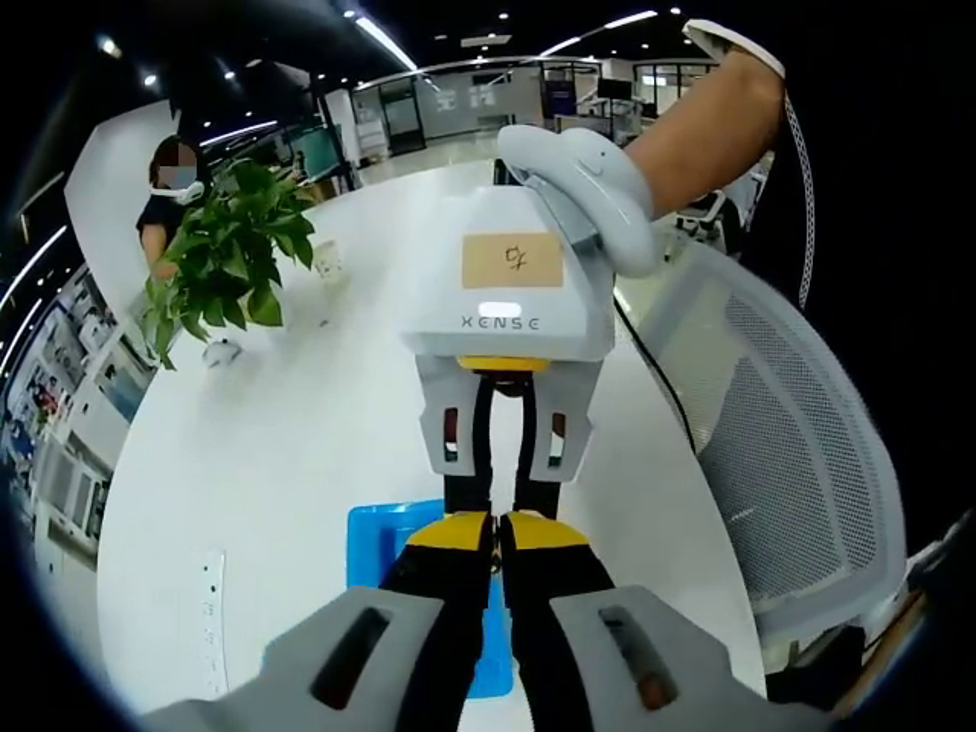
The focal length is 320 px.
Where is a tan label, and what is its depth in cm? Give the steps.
Pixel: (496, 260)
Endpoints: (462, 260), (561, 260)
Apparent span = 561 − 462 = 99 px
Actual span ≈ 2.6 cm
Depth = focal length × actual span ÷ apparent span = 320 × 2.6 ÷ 99 = 8.4 cm
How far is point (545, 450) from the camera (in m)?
0.147
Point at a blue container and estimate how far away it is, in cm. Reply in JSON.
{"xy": [382, 529], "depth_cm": 26.8}
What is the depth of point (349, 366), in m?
0.444
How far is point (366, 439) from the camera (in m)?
0.354
